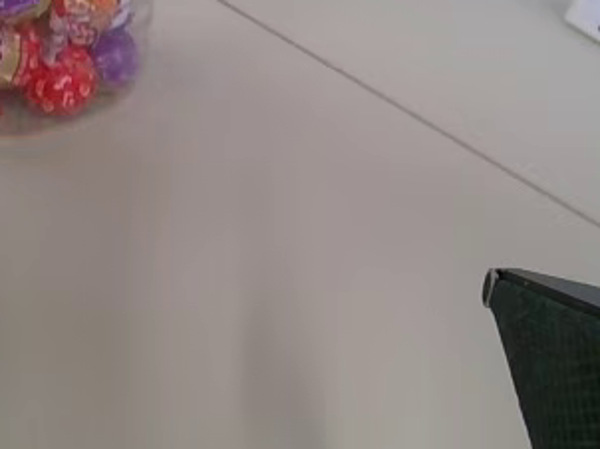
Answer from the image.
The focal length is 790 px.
Relative to the camera, the spot at pixel (537, 382) sits at a depth of 9 cm.
The z-distance from the camera to the spot at pixel (249, 338) is 20 cm.
The direct distance between the spot at pixel (26, 68) and the spot at pixel (521, 352) works out to 19 cm.
The z-distance from the camera to the spot at pixel (362, 94) is 33 cm.
Along the viewing axis, the spot at pixel (56, 4) lies beyond the spot at pixel (521, 352) by 13 cm.
The spot at pixel (30, 34) has a depth from the camera of 23 cm.
